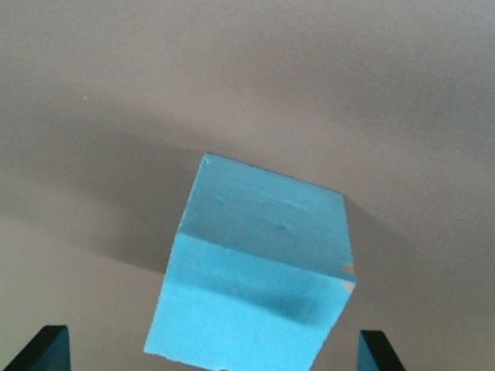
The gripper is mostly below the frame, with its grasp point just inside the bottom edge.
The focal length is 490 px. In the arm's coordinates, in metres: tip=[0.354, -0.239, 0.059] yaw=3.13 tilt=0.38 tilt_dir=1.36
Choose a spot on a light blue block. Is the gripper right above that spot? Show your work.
Light blue block: at (259, 280)
Where the gripper would land: (218, 330)
Gap right in the image ≈ 0.015 m
Gap up in the image ≈ 0.023 m
Image right, in the arm's axes = (cos(yaw), sin(yaw)) = (cos(3.13), sin(3.13)) = (-1.000, 0.012)
Image up, in the arm's axes = (-sin(yaw), cos(yaw)) = (-0.012, -1.000)
Move = gap right · image right + gap up · image up = 0.015 · (-1.000, 0.012) + 0.023 · (-0.012, -1.000) = (-0.015, -0.023) m
New position = tip + move = (0.354, -0.239) + (-0.015, -0.023) = (0.339, -0.262) m
Distance to move = √((-0.015)² + (-0.023)²) = 0.027 m
Lined up (within 0.02 m)? 0.027 ≥ 0.02, so no
